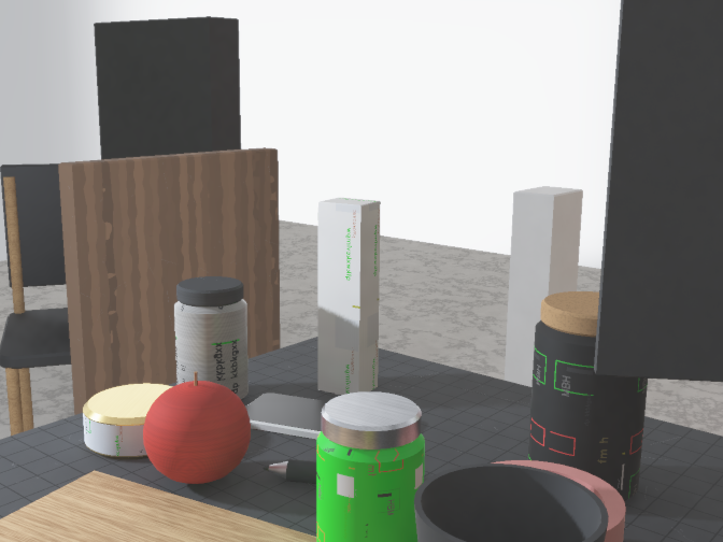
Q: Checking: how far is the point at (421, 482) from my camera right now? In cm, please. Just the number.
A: 51.1
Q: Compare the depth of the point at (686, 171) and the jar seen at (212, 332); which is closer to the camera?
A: point at (686, 171)
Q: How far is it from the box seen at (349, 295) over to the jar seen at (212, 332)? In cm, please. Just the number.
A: 12.8
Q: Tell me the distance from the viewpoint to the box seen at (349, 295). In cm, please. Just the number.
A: 79.2
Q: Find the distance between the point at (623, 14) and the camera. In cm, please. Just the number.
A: 40.0
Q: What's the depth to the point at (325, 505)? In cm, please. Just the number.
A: 50.8
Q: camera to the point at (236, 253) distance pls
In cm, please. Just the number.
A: 198.5
